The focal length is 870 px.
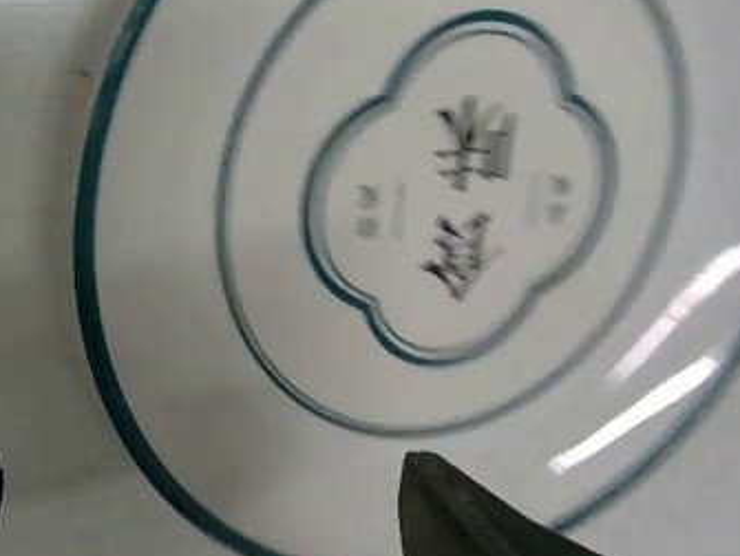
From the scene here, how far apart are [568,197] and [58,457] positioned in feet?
0.452

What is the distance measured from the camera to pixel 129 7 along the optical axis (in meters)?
0.164

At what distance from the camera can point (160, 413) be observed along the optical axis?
7.62 inches

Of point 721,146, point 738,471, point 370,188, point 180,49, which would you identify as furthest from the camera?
point 738,471

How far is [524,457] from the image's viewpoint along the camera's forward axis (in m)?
0.251

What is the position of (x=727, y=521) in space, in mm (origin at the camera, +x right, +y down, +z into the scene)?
(118, 82, 304)

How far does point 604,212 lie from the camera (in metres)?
0.233

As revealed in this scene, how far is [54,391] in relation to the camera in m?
0.180

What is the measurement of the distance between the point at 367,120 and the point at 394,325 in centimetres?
5.1

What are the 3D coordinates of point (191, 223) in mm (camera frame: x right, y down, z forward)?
(-38, -11, 183)

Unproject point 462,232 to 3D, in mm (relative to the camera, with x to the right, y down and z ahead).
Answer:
(21, -10, 215)

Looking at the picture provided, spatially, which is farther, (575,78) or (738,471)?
(738,471)

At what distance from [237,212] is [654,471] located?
16.5 cm

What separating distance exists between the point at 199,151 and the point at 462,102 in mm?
61

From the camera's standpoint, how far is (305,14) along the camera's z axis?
180 millimetres

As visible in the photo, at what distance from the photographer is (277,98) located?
183 mm

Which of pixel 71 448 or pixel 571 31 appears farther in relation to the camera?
pixel 571 31

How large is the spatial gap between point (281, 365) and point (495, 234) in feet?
0.200

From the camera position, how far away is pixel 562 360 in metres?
0.244

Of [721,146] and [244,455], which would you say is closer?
[244,455]

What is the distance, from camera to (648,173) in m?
0.234

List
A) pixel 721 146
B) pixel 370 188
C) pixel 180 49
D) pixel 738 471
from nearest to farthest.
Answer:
pixel 180 49 → pixel 370 188 → pixel 721 146 → pixel 738 471

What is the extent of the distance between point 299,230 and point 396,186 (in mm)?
25
